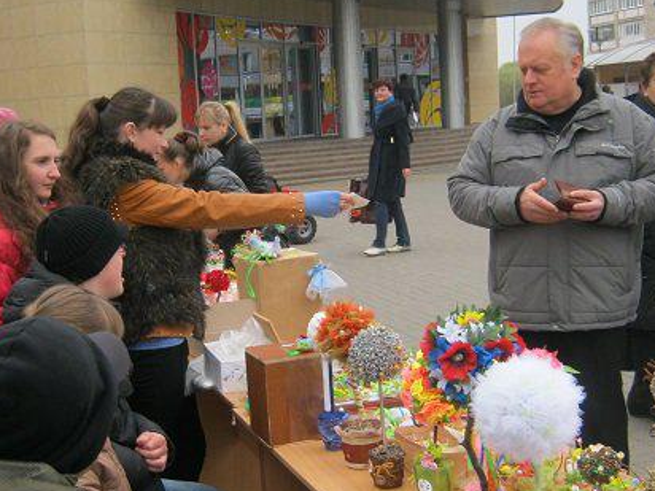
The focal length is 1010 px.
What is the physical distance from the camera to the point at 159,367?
3.69 meters

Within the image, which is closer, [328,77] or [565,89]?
[565,89]

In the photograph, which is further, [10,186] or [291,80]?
[291,80]

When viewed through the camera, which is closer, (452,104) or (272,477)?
(272,477)

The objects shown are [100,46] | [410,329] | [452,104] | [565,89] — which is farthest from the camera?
[452,104]

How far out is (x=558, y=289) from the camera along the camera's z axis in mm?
3389

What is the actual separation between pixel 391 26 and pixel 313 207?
2673 centimetres

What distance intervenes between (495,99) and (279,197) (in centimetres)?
2914

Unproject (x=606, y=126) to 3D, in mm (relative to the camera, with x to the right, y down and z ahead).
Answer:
(929, -396, 3390)

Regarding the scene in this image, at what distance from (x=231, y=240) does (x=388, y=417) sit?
3409mm

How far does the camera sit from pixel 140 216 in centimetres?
372

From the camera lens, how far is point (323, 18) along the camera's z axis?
87.8ft

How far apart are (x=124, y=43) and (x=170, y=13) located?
1466mm

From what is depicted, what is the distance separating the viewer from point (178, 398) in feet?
12.3

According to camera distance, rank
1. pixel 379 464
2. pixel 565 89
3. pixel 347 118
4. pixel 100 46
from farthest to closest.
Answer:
pixel 347 118 > pixel 100 46 > pixel 565 89 > pixel 379 464

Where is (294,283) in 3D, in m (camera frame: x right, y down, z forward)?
(-0.15, 0.18, 4.68)

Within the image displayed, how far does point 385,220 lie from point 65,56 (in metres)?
10.5

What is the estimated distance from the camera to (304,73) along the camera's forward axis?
26770mm

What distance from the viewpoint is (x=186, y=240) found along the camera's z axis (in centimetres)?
389

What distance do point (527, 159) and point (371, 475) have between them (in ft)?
4.15

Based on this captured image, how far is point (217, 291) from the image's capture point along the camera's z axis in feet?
16.6

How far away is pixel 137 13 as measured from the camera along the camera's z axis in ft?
68.6

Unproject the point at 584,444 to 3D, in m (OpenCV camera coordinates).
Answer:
(0.85, 0.66, 3.34)
